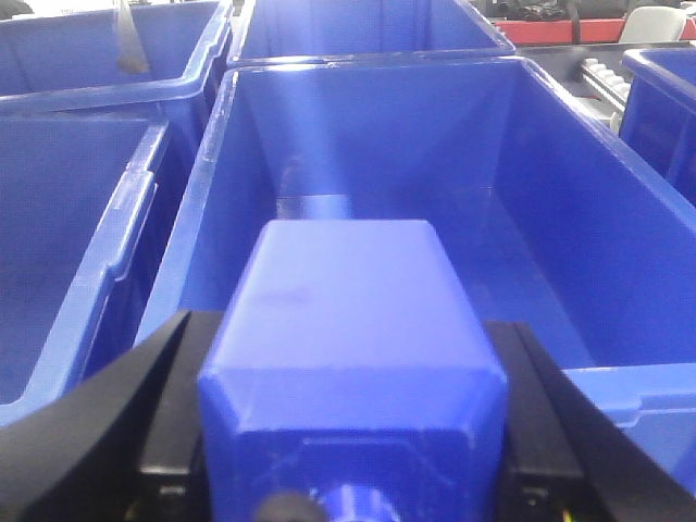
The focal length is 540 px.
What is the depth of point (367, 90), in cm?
63.3
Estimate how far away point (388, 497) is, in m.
0.07
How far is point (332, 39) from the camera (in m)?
1.02
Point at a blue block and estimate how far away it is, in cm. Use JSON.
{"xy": [351, 374], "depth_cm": 7.5}
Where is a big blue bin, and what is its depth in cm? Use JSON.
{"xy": [59, 65], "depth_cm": 81.2}
